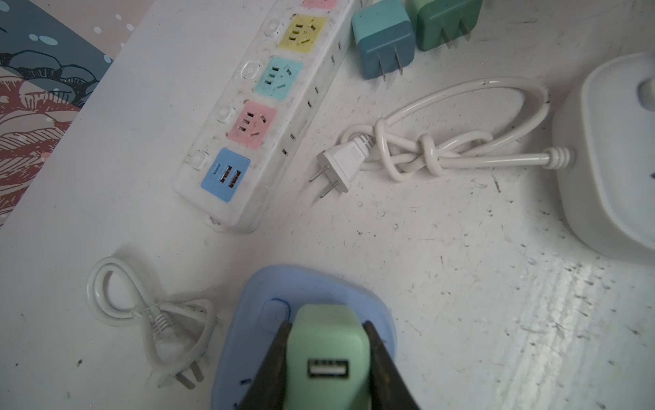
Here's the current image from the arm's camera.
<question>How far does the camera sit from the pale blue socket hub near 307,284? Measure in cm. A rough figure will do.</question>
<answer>Approximately 14 centimeters.</answer>
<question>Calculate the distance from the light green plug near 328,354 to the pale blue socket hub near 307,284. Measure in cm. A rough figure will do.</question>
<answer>7 centimeters</answer>
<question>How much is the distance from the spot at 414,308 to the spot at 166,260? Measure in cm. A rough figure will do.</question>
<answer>It comes to 21 centimeters.</answer>
